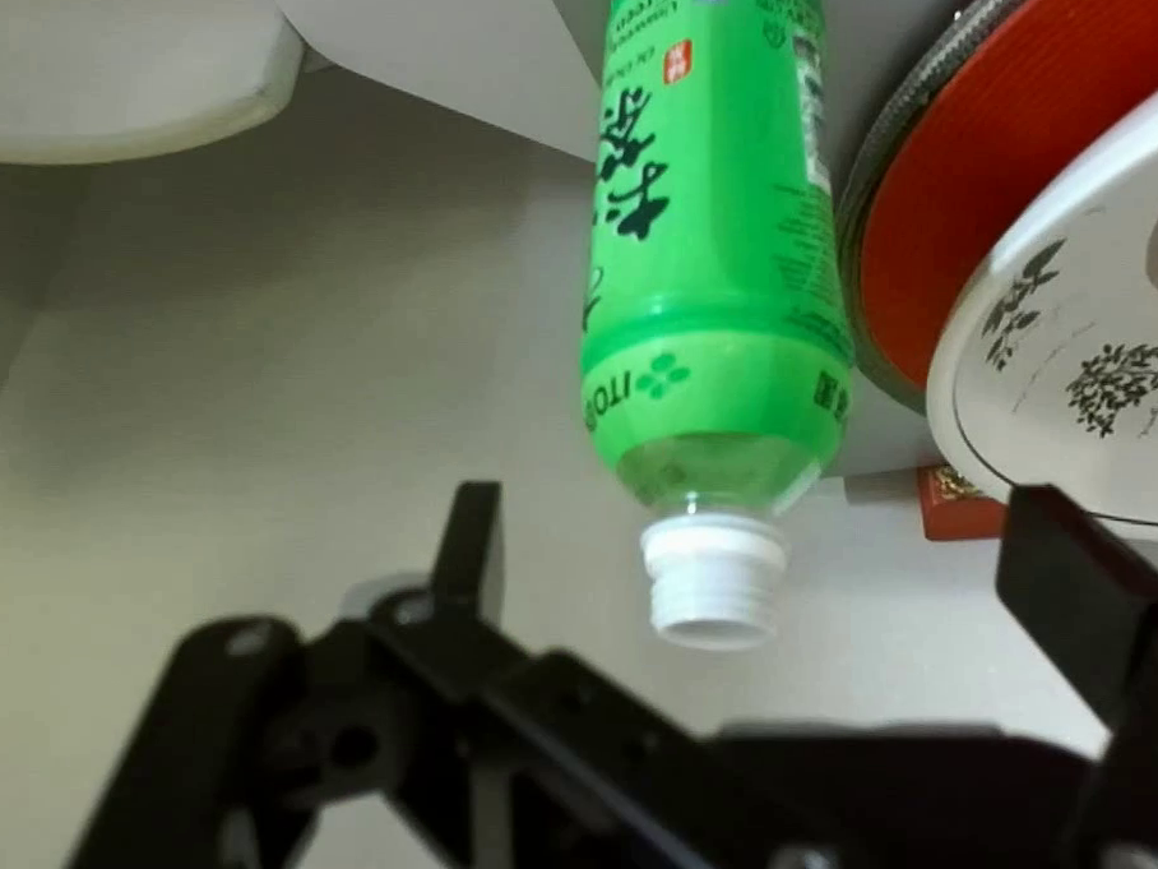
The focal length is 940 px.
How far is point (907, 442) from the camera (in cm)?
58.7
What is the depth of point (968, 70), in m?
0.298
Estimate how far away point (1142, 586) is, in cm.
12.7
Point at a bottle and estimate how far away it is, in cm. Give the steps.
Location: (713, 204)
Endpoints: (586, 300), (843, 300)
Size in the image = 843 - 586 = 257 px
Actual size ≈ 6.1 cm
Distance from the camera = focal length * actual size / size in the image = 940 * 6.1 / 257 = 22.3 cm
